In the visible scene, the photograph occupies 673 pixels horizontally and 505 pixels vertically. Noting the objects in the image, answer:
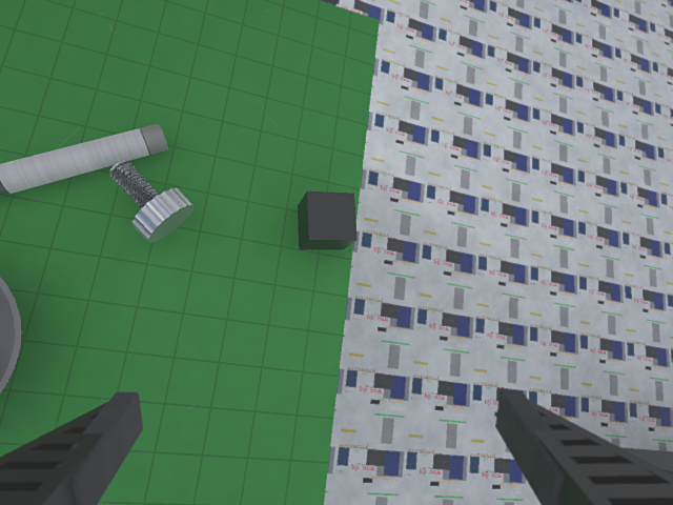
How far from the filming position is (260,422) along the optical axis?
0.295 meters

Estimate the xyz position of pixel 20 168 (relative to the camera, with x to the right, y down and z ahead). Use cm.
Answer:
(-19.9, -5.3, 26.7)

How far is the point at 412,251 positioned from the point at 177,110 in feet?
2.956

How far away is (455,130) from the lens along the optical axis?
4.182ft

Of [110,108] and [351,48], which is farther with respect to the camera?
[351,48]

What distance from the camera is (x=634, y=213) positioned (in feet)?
4.647

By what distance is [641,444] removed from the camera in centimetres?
124.3

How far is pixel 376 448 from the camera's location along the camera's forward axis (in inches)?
40.30

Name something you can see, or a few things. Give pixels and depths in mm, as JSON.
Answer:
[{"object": "block", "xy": [326, 221], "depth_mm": 300}, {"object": "bolt", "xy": [156, 208], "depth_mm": 267}, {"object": "marker", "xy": [80, 158], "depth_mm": 279}]

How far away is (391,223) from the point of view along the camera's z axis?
115.3 cm

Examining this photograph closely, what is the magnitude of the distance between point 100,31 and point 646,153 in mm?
1731

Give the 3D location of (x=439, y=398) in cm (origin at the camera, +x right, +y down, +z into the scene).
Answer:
(26.4, 37.5, 109.3)

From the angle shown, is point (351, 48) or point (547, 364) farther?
point (547, 364)

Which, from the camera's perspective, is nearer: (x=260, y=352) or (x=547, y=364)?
(x=260, y=352)

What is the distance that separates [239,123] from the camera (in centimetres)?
33.4

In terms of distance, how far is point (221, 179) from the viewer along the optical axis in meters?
0.321

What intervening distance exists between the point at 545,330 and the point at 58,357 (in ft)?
4.078

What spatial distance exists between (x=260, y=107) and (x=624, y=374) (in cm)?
139.9
